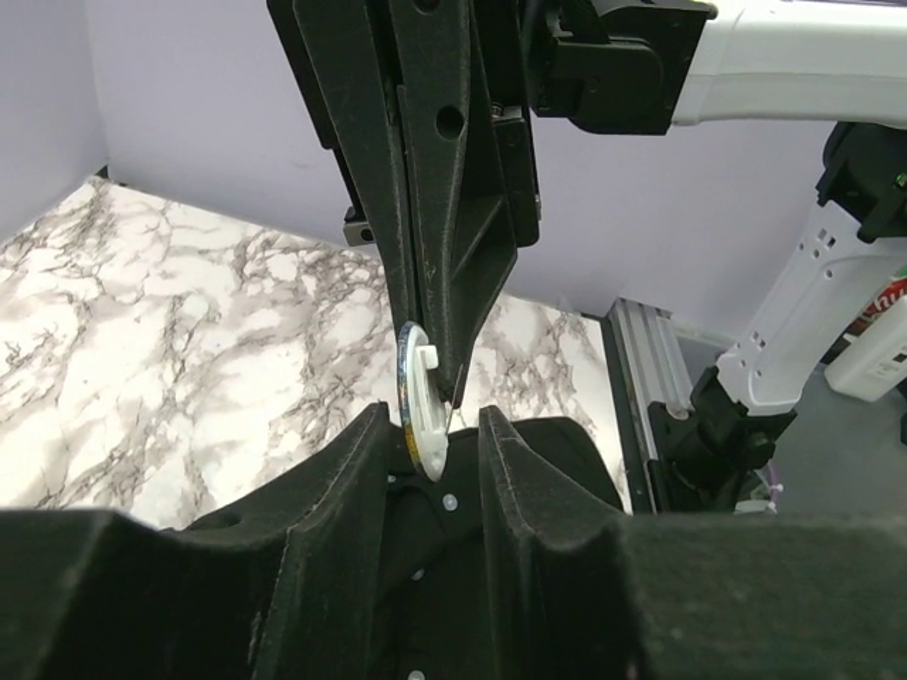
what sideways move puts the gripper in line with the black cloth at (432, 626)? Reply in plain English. The horizontal offset in the image from the tool tip to the black cloth at (432, 626) is 12 millimetres to the left.
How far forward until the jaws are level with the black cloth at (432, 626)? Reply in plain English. The remaining forward travel before the fingers are even with the black cloth at (432, 626) is 24 millimetres.
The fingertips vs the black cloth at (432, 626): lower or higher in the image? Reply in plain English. The fingertips are higher in the image.
